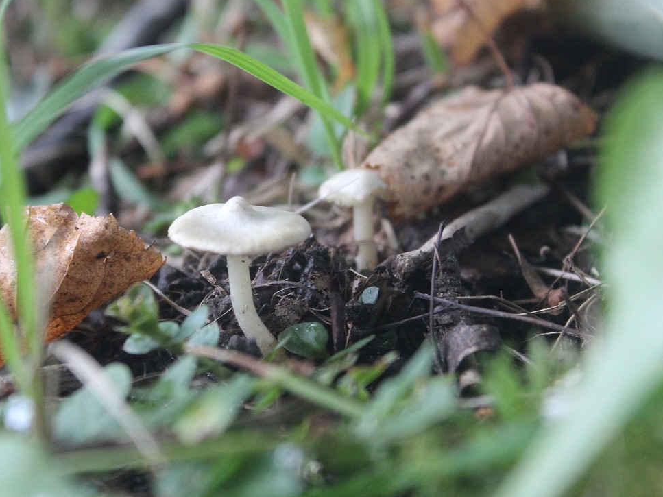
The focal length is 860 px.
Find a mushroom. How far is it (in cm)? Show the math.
Position in the image: (238, 247)
Opposite edges: (225, 203), (273, 347)
Span in pixels = √((273 − 225)² + (347 − 203)²) = 152 px
Physical span ≈ 2.9 cm
Depth = focal length × physical span / span in pixels = 860 × 2.9 / 152 = 16.4 cm
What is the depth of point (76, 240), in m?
0.181
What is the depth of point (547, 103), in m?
0.229
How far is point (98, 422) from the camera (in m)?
0.131
